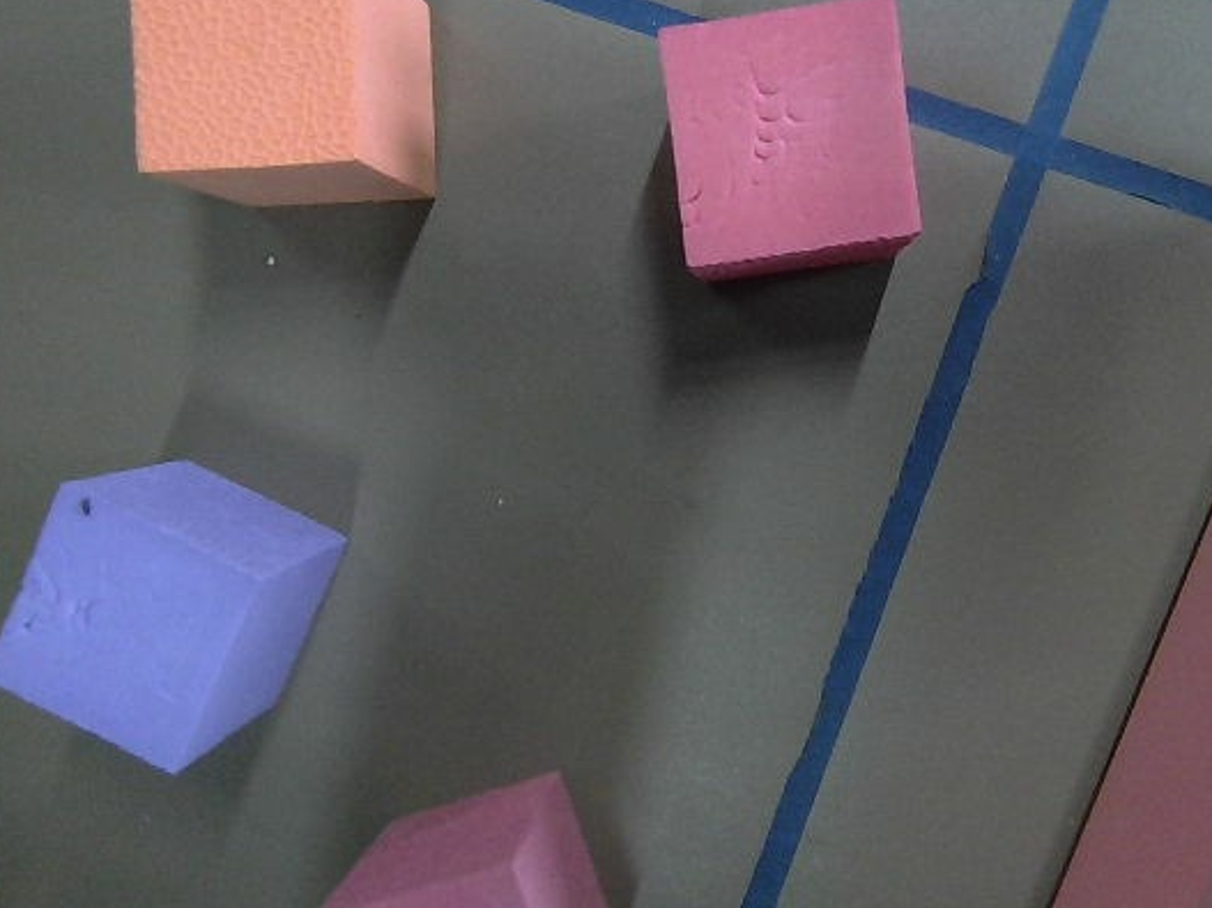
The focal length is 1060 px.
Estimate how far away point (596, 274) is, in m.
0.330
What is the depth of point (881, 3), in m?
0.264
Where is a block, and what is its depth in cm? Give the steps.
Pixel: (175, 587)
Opposite edges: (100, 736), (223, 479)
Size in pixels = √((223 - 100)² + (736 - 479)²) = 285 px
Actual size ≈ 8.0 cm
Distance = focal length · actual size / size in pixels = 1060 · 8.0 / 285 = 29.8 cm
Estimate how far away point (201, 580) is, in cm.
28.3
